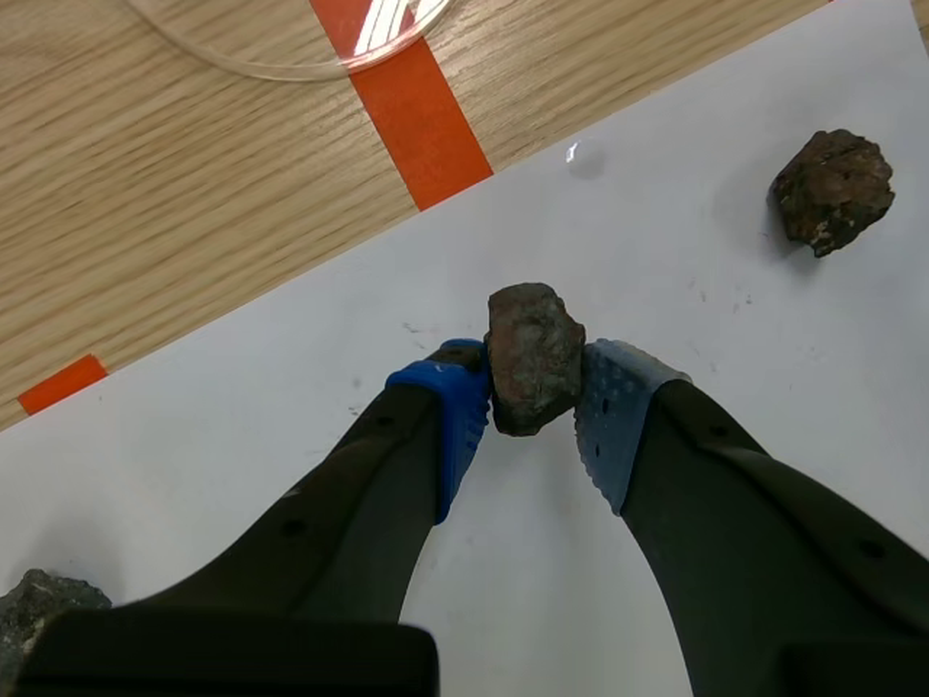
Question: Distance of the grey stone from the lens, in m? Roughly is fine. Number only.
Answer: 0.12

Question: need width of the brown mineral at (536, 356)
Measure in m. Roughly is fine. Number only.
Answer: 0.02

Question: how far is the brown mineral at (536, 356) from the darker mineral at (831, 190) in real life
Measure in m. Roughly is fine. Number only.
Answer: 0.07

